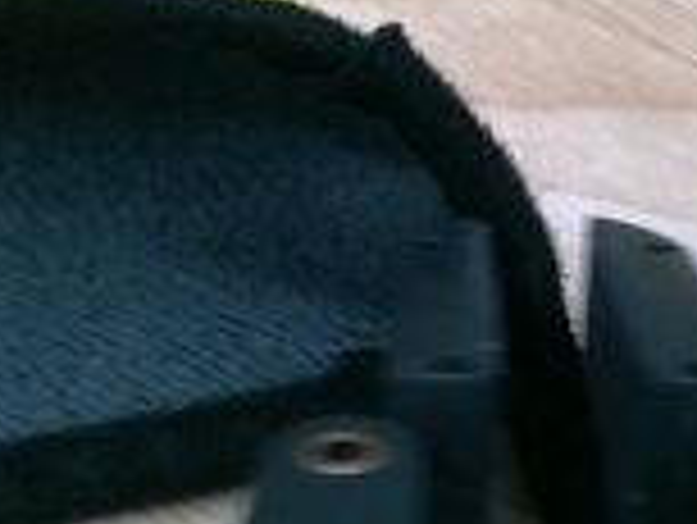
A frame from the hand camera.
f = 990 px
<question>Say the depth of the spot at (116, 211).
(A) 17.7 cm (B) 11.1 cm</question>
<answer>B</answer>
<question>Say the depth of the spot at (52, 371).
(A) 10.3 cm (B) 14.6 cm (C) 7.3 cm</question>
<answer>A</answer>
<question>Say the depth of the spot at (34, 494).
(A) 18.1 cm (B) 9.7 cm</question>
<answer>B</answer>
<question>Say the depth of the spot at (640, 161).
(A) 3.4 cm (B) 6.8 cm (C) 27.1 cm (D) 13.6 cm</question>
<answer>D</answer>
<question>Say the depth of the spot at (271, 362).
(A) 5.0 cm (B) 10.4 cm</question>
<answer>B</answer>
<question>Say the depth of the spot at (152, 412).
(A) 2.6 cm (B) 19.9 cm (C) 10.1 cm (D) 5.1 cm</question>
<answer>C</answer>
